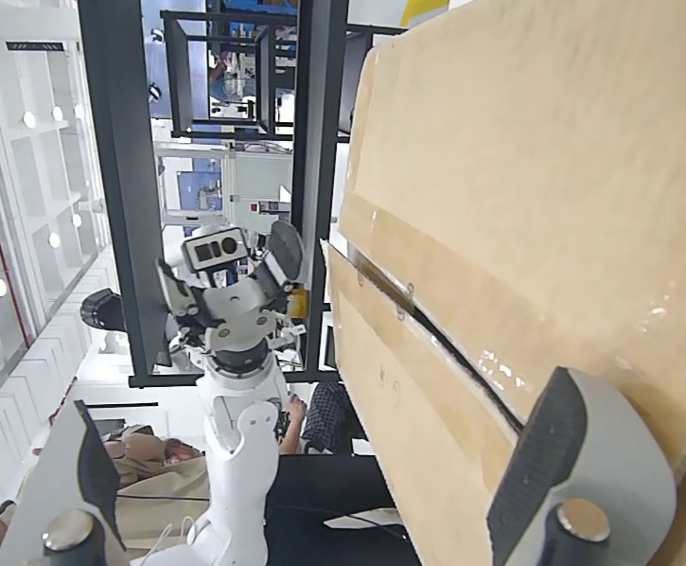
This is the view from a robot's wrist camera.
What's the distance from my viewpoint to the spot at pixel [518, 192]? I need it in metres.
~0.140m
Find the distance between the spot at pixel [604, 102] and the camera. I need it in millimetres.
~110mm
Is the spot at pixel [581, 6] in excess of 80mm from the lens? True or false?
true
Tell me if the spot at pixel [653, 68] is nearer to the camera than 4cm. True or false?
false
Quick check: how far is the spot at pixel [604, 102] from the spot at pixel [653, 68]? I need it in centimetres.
~1.3cm
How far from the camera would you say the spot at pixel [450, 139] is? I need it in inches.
~7.4in
